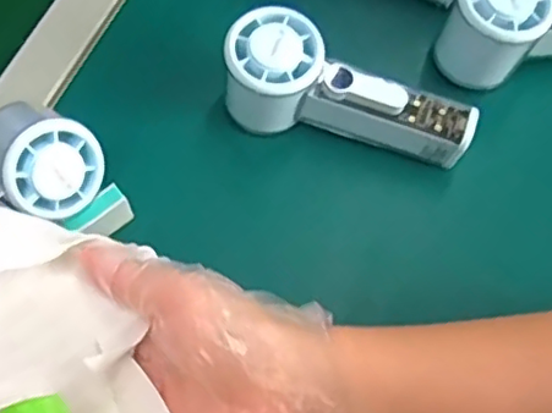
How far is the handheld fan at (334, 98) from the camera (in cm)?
43.2
